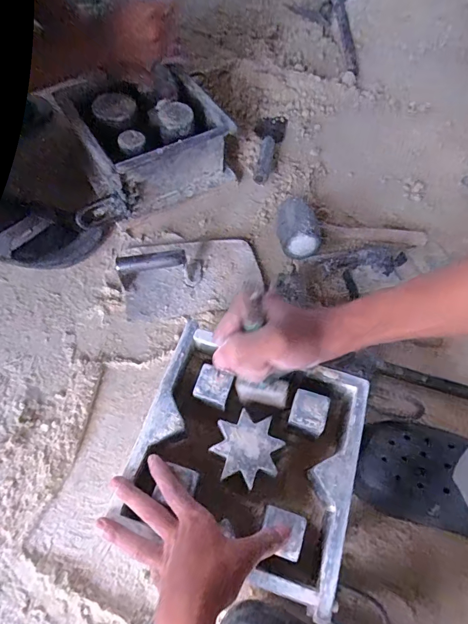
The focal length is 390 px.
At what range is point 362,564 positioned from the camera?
47.0 cm

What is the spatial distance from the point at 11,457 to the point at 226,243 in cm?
45.6

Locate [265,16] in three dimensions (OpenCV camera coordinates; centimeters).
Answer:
(8.3, -78.1, 102.1)

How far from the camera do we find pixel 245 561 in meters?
0.314

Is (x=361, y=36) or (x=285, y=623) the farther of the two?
(x=361, y=36)

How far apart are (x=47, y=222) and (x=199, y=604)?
1.931 ft

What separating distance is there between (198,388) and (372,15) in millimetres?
1108

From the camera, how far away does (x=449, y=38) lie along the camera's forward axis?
1034 millimetres

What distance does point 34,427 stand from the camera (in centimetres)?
53.5

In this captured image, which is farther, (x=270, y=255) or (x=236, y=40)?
(x=236, y=40)

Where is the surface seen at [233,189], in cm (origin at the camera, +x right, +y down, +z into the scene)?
(0.0, -23.8, 75.1)

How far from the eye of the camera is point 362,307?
0.331m

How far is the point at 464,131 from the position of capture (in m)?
0.907

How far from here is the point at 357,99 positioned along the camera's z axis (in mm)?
908

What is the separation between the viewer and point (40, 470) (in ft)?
1.676

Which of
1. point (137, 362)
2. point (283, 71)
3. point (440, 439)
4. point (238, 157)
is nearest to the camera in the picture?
point (440, 439)

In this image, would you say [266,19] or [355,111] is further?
[266,19]

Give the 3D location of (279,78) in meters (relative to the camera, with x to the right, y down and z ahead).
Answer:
(0.101, -0.519, 0.861)

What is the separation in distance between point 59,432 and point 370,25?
119.1cm

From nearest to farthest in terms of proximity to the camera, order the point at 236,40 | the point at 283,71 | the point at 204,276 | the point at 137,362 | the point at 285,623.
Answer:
1. the point at 285,623
2. the point at 137,362
3. the point at 204,276
4. the point at 283,71
5. the point at 236,40

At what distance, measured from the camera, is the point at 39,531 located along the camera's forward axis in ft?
1.581

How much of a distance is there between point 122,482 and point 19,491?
8.45 inches

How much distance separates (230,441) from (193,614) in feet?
0.551
